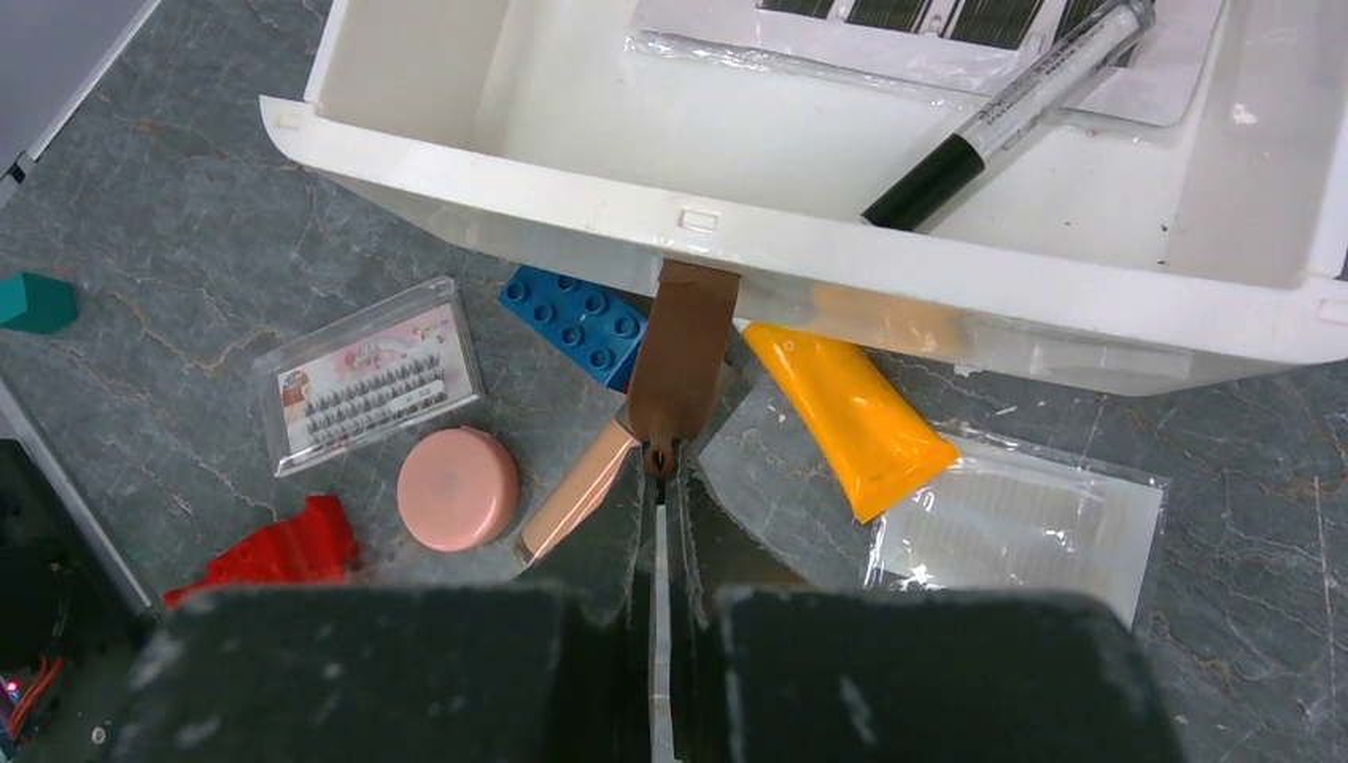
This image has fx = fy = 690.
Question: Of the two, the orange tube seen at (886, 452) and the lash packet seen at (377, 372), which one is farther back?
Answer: the lash packet

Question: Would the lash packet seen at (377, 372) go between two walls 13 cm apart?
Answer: yes

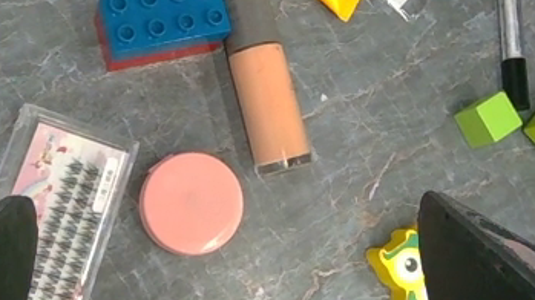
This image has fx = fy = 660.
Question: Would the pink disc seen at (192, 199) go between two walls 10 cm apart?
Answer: yes

